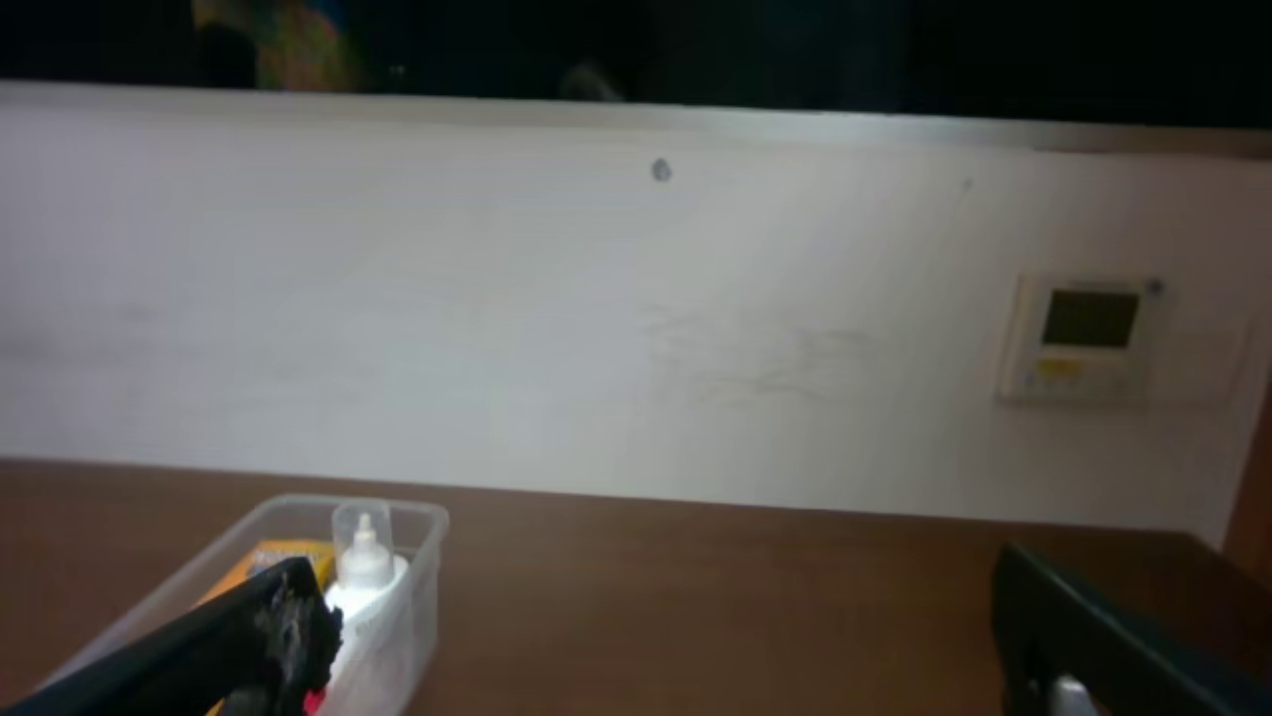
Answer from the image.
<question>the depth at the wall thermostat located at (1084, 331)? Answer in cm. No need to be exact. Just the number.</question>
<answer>60</answer>
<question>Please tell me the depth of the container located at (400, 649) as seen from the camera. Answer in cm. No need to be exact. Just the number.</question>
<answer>38</answer>
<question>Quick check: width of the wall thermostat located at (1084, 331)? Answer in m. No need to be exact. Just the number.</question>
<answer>0.13</answer>
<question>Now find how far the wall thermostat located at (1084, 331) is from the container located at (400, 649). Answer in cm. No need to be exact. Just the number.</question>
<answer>63</answer>
